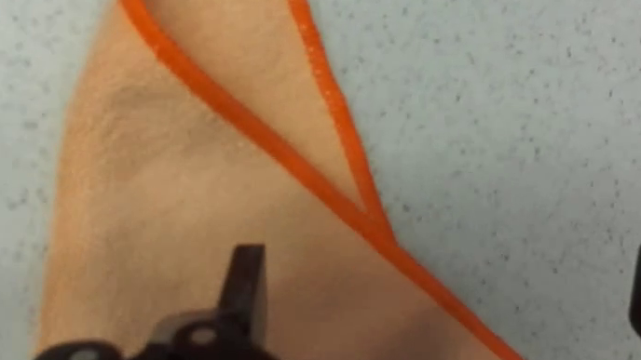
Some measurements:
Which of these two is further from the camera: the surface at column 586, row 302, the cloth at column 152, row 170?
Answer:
the surface at column 586, row 302
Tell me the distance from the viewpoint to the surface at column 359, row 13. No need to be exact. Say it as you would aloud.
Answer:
twenty centimetres
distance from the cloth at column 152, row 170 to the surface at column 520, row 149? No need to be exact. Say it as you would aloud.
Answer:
twelve centimetres
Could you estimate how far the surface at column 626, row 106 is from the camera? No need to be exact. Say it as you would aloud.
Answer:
twenty-five centimetres
